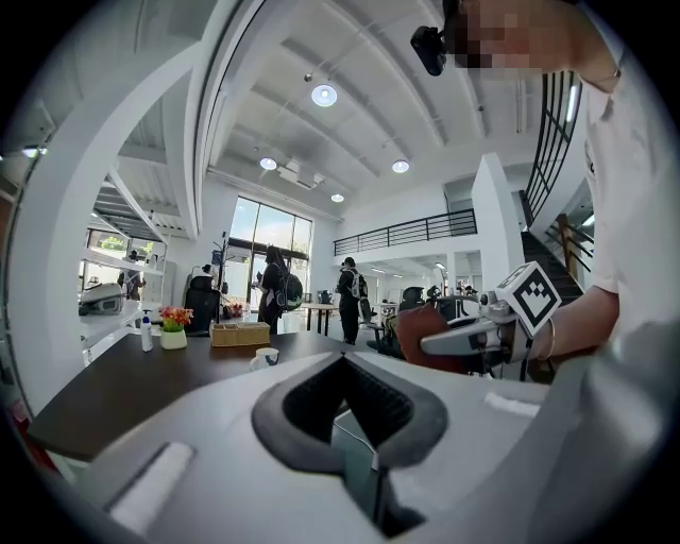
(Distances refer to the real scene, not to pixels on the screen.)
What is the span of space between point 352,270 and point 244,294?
4332 mm

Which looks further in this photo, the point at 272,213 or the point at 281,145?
the point at 272,213

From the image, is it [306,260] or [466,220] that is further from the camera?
[306,260]

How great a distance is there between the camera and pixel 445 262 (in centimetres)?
459.6

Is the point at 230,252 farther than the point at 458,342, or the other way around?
the point at 230,252

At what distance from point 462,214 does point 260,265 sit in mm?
7086

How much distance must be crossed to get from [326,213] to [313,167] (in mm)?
2172

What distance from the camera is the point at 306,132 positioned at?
3994mm

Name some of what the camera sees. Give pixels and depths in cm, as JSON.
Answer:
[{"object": "mug", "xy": [262, 360], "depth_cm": 47.9}]

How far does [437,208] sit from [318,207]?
482.1 cm

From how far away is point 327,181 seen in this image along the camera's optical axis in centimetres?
615.8

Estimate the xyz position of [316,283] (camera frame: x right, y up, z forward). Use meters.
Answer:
(-1.053, -0.477, 6.733)

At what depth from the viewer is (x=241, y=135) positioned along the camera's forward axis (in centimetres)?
372.9

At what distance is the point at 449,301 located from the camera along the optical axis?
2.222 meters

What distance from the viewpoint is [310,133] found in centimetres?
404.6

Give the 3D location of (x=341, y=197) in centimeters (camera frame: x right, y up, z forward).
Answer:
(3.2, 309.9, 623.4)

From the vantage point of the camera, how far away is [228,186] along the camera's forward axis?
4731mm

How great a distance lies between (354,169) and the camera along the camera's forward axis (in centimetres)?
553.6
